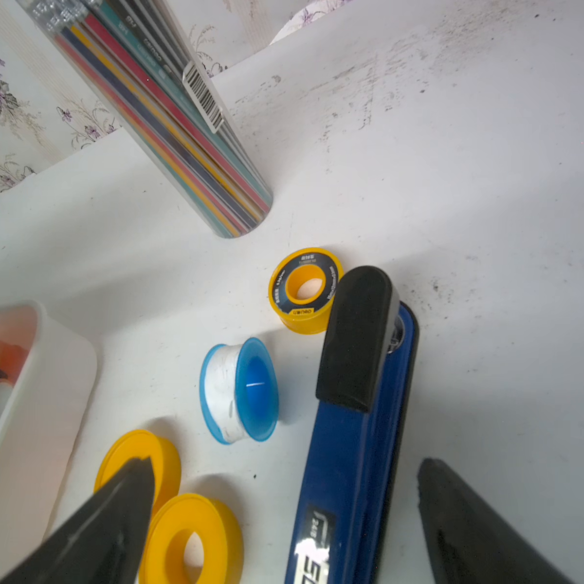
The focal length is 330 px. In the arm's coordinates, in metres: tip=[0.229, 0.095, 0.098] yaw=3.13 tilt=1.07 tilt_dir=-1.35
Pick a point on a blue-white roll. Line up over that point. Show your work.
Blue-white roll: at (237, 389)
Where the gripper would land: (329, 487)
Offset right in the image ≈ -0.044 m
Offset up in the image ≈ 0.041 m
Image right, in the arm's axes = (cos(yaw), sin(yaw)) = (cos(3.13), sin(3.13)) = (-1.000, 0.012)
Image up, in the arm's axes = (-sin(yaw), cos(yaw)) = (-0.012, -1.000)
Move = offset right × image right + offset up × image up = -0.044 × (-1.000, 0.012) + 0.041 × (-0.012, -1.000) = (0.044, -0.042) m
New position = tip + move = (0.229, 0.095) + (0.044, -0.042) = (0.273, 0.053) m
Length of the move = √(0.044² + (-0.042)²) = 0.061 m
Lined up already (within 0.02 m)? 0.061 ≥ 0.02, so no
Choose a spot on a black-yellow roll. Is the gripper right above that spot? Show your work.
Black-yellow roll: at (306, 290)
Where the gripper would land: (329, 487)
Offset right in the image ≈ -0.017 m
Offset up in the image ≈ 0.112 m
Image right, in the arm's axes = (cos(yaw), sin(yaw)) = (cos(3.13), sin(3.13)) = (-1.000, 0.012)
Image up, in the arm's axes = (-sin(yaw), cos(yaw)) = (-0.012, -1.000)
Move = offset right × image right + offset up × image up = -0.017 × (-1.000, 0.012) + 0.112 × (-0.012, -1.000) = (0.016, -0.112) m
New position = tip + move = (0.229, 0.095) + (0.016, -0.112) = (0.245, -0.017) m
Length of the move = √(0.016² + (-0.112)²) = 0.113 m
Lined up (within 0.02 m)? 0.113 ≥ 0.02, so no
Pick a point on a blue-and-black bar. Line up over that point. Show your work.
Blue-and-black bar: at (354, 430)
Where the gripper would land: (329, 487)
Offset right in the image ≈ 0.013 m
Offset up in the image ≈ 0.019 m
Image right, in the arm's axes = (cos(yaw), sin(yaw)) = (cos(3.13), sin(3.13)) = (-1.000, 0.012)
Image up, in the arm's axes = (-sin(yaw), cos(yaw)) = (-0.012, -1.000)
Move = offset right × image right + offset up × image up = 0.013 × (-1.000, 0.012) + 0.019 × (-0.012, -1.000) = (-0.013, -0.019) m
New position = tip + move = (0.229, 0.095) + (-0.013, -0.019) = (0.216, 0.076) m
Length of the move = √((-0.013)² + (-0.019)²) = 0.023 m
Lined up already (within 0.02 m)? 0.023 ≥ 0.02, so no
